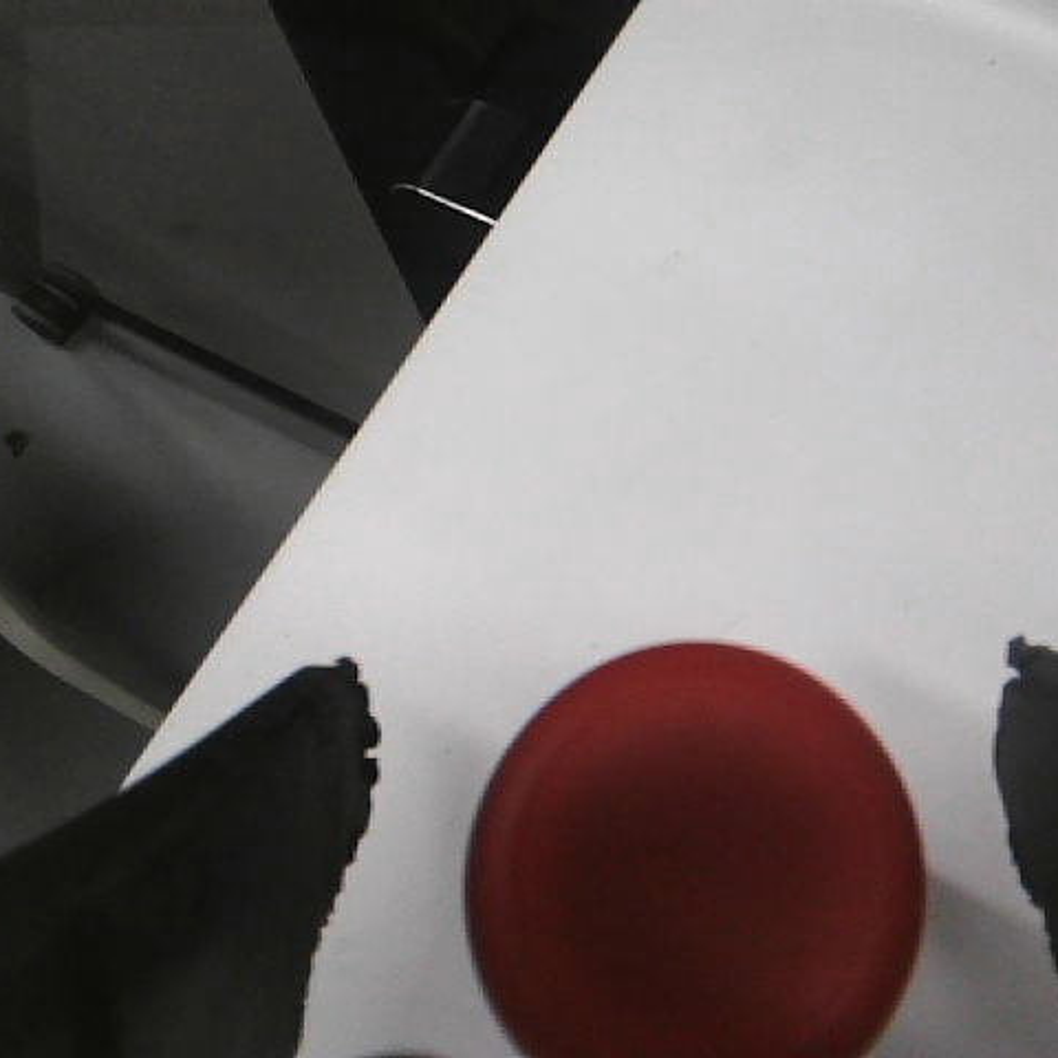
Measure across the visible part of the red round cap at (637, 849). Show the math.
Actual span ~ 3.9 cm
Edge pixels: (470, 849), (922, 849)
Span in the image = 922 - 470 = 452 px
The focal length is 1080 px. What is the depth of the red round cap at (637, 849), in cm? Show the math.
Distance = focal length * actual span / span in the image = 1080 * 3.9 / 452 = 9.3 cm
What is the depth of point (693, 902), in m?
0.09
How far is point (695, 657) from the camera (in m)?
0.10
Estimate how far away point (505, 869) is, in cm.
9.2
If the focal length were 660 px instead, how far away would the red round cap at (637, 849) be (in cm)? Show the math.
Distance = focal length * actual span / span in the image = 660 * 3.9 / 452 = 5.7 cm
